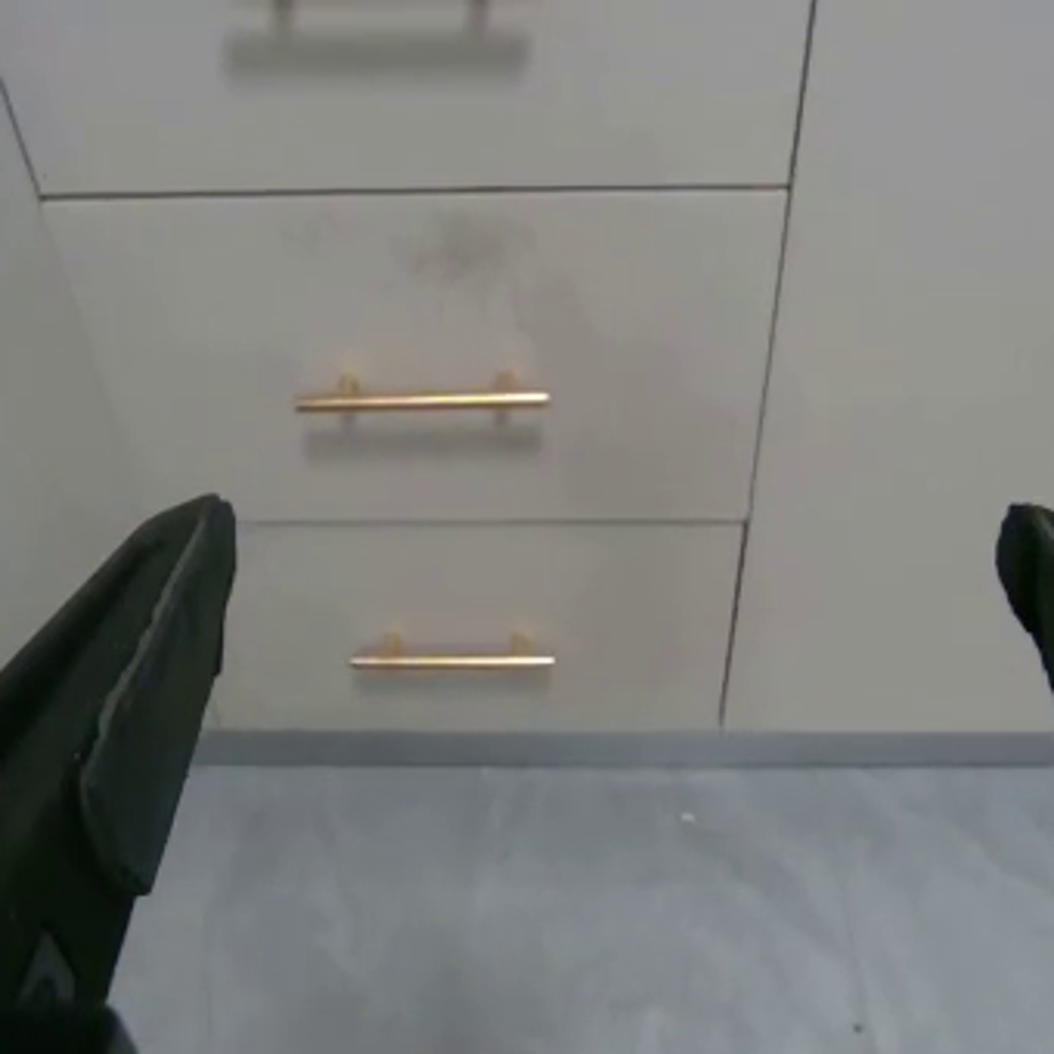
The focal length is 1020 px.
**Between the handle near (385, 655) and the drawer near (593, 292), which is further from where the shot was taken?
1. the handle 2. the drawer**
1.

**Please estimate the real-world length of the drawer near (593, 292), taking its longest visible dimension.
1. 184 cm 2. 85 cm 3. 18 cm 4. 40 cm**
4.

